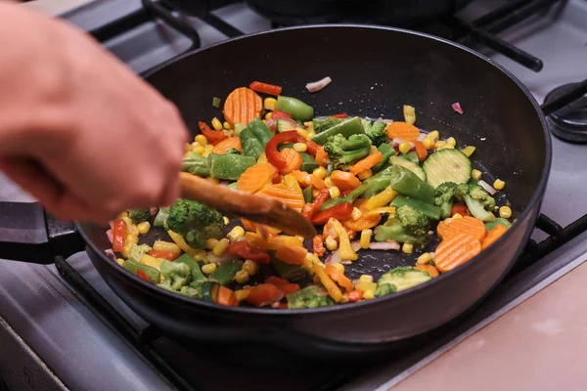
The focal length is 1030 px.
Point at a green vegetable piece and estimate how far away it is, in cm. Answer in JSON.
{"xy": [400, 281], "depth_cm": 62.9}
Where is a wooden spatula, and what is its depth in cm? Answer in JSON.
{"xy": [245, 205], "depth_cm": 55.5}
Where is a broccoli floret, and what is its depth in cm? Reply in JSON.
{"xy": [195, 222], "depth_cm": 66.7}
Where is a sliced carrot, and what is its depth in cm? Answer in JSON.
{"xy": [462, 228], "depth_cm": 67.2}
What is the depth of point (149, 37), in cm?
86.7
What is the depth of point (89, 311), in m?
0.640
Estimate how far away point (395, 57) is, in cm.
76.5
